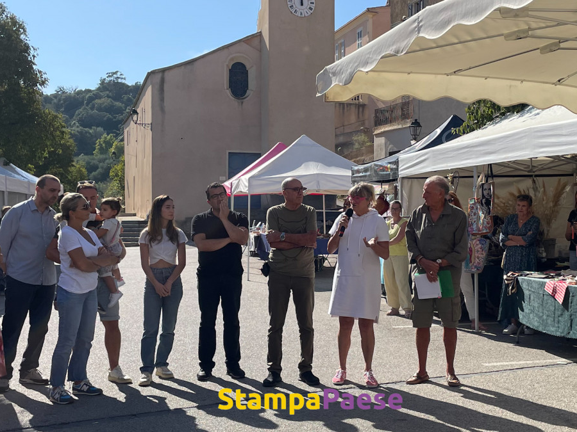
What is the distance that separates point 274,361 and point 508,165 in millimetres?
5881

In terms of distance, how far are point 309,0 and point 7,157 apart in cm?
1487

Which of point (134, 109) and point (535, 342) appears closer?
point (535, 342)

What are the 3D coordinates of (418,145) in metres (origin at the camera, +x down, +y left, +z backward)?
(-1.30, -2.39, -12.33)

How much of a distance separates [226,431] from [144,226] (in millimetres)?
25433

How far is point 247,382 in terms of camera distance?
20.4 feet

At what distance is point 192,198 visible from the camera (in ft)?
101

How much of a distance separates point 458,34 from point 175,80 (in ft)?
90.6

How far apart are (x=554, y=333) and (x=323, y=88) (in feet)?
12.5

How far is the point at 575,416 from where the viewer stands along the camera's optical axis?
5.02 meters

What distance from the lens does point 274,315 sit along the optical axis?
6156 millimetres

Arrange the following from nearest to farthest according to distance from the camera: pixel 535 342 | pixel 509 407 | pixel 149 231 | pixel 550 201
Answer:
pixel 509 407 → pixel 149 231 → pixel 535 342 → pixel 550 201

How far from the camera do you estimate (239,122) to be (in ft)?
104

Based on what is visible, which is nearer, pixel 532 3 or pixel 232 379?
pixel 532 3

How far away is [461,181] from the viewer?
11.5 metres

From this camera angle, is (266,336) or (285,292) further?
(266,336)

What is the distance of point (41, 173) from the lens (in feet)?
126

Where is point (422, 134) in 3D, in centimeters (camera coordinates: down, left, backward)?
(-322, -525, -2632)

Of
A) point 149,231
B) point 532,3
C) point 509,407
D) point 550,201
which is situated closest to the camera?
point 532,3

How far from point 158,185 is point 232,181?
14.1 meters

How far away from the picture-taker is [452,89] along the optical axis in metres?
5.95

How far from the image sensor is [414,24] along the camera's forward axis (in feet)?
14.1

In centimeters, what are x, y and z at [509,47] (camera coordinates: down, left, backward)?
(-127, -167, -505)
